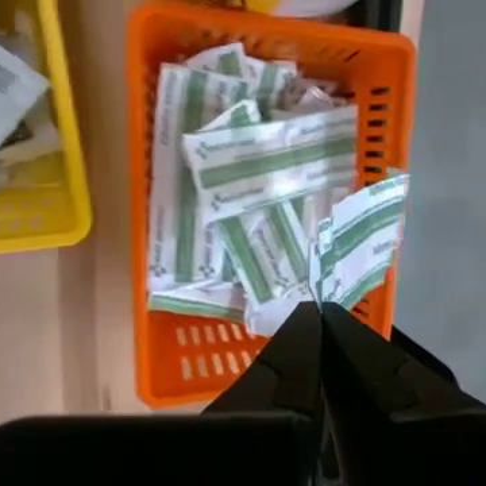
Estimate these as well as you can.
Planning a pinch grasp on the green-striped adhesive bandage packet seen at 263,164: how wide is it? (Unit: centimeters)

3.2 cm

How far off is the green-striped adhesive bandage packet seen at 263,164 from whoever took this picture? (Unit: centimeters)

17.7 cm

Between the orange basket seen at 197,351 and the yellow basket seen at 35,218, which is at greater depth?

the orange basket

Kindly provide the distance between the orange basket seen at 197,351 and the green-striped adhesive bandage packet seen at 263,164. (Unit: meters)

0.093 m

